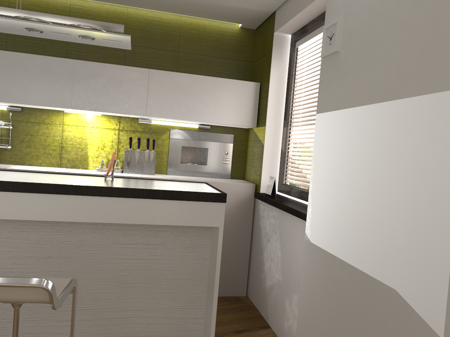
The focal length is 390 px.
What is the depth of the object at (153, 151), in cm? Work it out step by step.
Opposite edges: (153, 139), (152, 162)
True size ≈ 22.2 cm
Apparent size = √((153 - 152)² + (162 - 139)²) = 23 px
Distance from the camera = focal length · true size / apparent size = 390 · 22.2 / 23 = 376.4 cm
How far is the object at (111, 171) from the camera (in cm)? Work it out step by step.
Opposite edges: (115, 159), (111, 179)
True size ≈ 13.2 cm
Apparent size = √((115 - 111)² + (179 - 159)²) = 20 px
Distance from the camera = focal length · true size / apparent size = 390 · 13.2 / 20 = 257.4 cm
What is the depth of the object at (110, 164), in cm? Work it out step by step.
Opposite edges: (115, 151), (105, 178)
True size ≈ 18.6 cm
Apparent size = √((115 - 105)² + (178 - 151)²) = 29 px
Distance from the camera = focal length · true size / apparent size = 390 · 18.6 / 29 = 250.1 cm
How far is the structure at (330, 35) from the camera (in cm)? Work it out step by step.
Opposite edges: (341, 17), (322, 57)
True size ≈ 24.9 cm
Apparent size = √((341 - 322)² + (57 - 17)²) = 44 px
Distance from the camera = focal length · true size / apparent size = 390 · 24.9 / 44 = 220.7 cm
